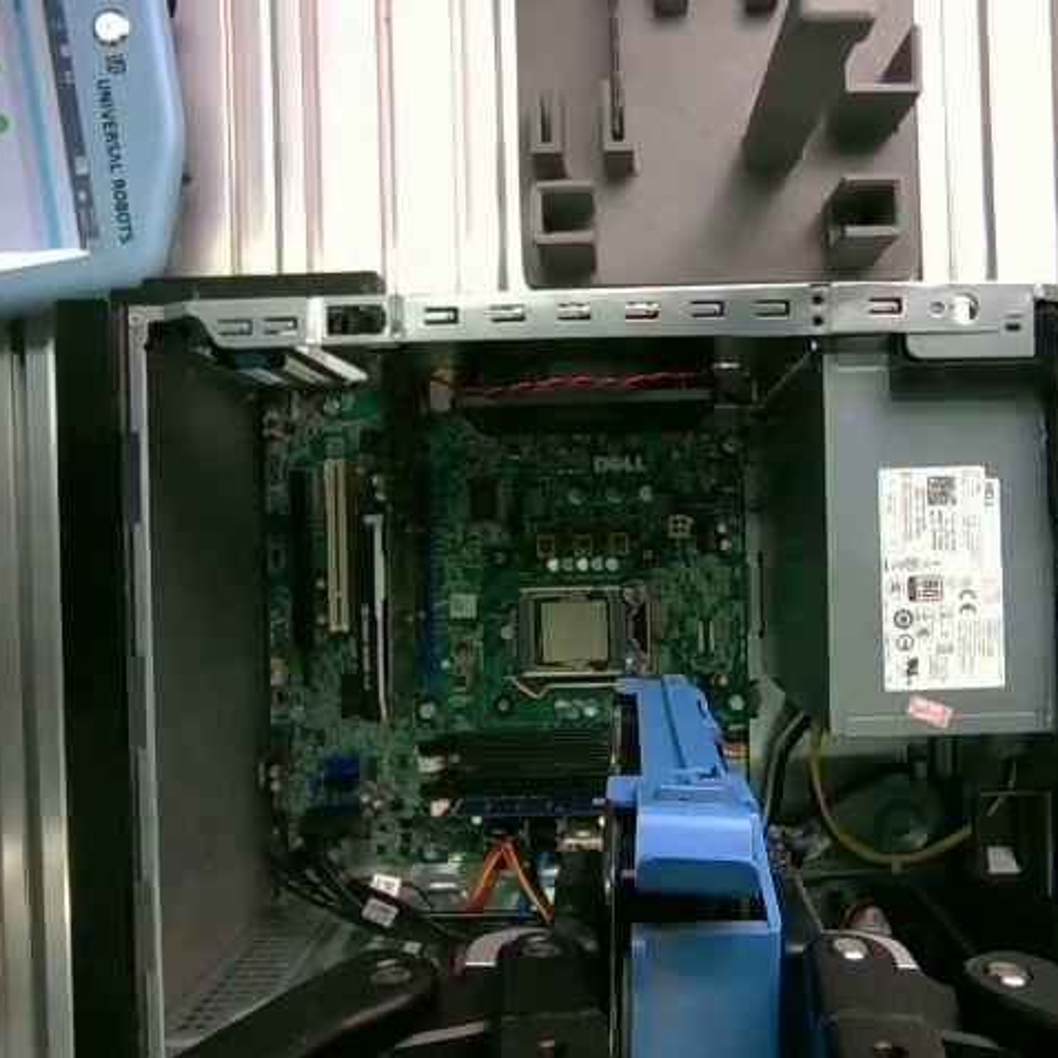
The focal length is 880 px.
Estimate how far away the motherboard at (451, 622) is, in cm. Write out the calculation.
Real span ≈ 24.2 cm
Edges: (269, 625), (746, 619)
Apparent span = √((746 - 269)² + (625 - 619)²) = 477 px
Depth = focal length × real span / apparent span = 880 × 24.2 / 477 = 44.6 cm
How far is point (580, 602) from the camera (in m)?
0.44
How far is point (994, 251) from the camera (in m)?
0.46
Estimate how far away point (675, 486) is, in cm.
44.5
